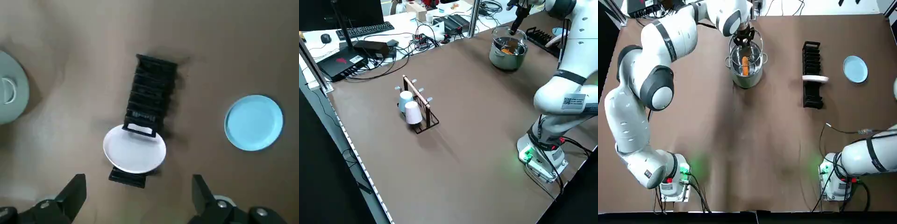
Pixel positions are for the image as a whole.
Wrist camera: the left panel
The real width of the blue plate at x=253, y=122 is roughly 18.6 centimetres.
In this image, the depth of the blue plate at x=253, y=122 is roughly 59.6 centimetres.
